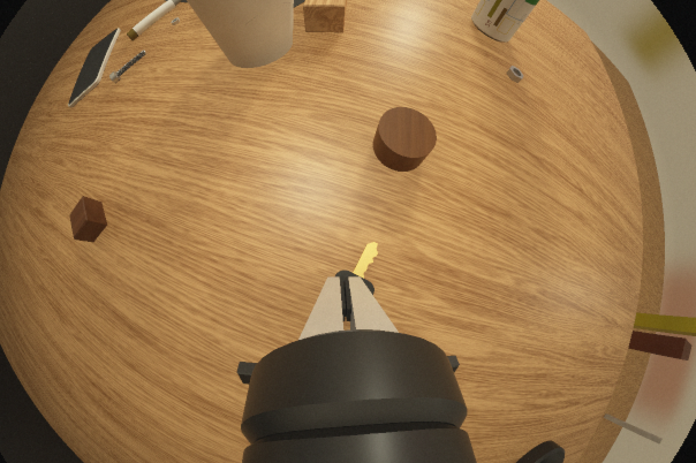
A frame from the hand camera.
Operator: If the jaws kept going straight ahead, would they pass within 2 inches of the cylinder seen at (x=403, y=138)? Reply YES or NO.
Robot: NO
Operator: pointing at the nut seen at (x=513, y=76): required horizontal and vertical move
Answer in a sentence.
Robot: 6.8 inches to the right and 6.0 inches up should do it.
Operator: need to line up on the cube seen at (x=88, y=219), how much each way
Reply in plain English.
Robot: 7.7 inches to the left and 1.8 inches up in the gripper's own frame.
Operator: For the next grasp on the bolt, shift left or shift right? Tell me briefly.
Robot: Should be left.
Operator: how much to move the arm left or right and up or down so it lines up with the block seen at (x=326, y=1)
Reply in plain English.
Robot: 0.4 inches to the left and 7.6 inches up, then it's aligned.
Operator: Forward gap along the tool axis between gripper tips and the bolt? Answer in a sentence.
Robot: The bolt is 4.9 inches ahead.
